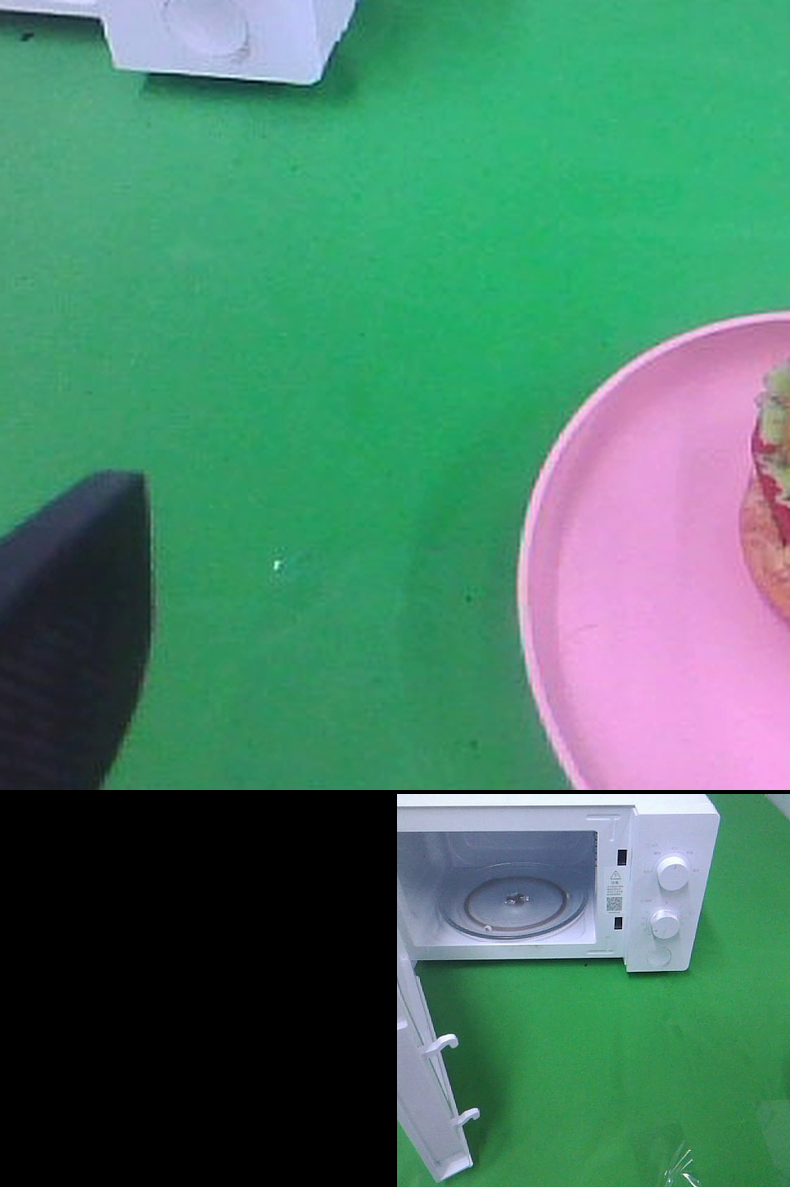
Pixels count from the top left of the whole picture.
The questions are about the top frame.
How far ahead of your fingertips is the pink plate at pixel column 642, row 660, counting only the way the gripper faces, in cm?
20.8 cm
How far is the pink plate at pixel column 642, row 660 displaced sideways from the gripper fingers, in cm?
Right by 4.2 cm
